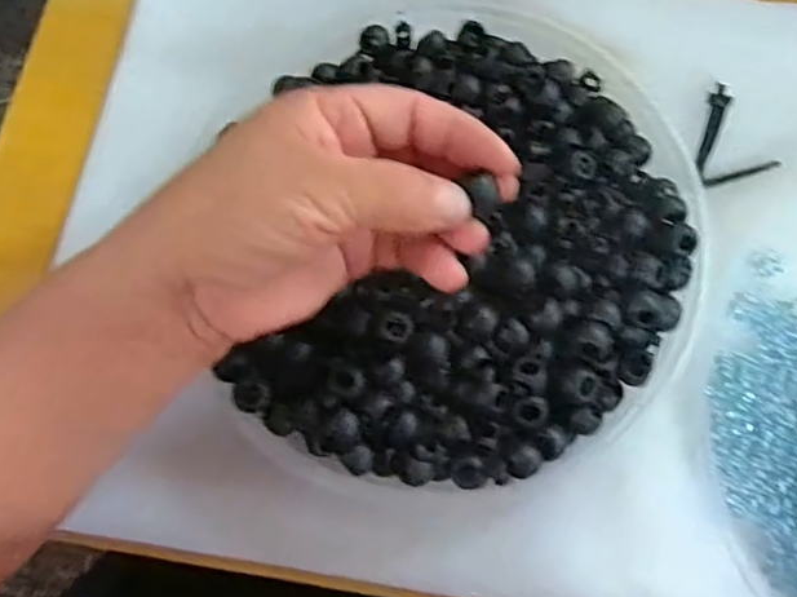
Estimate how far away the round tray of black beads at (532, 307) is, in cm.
33.1
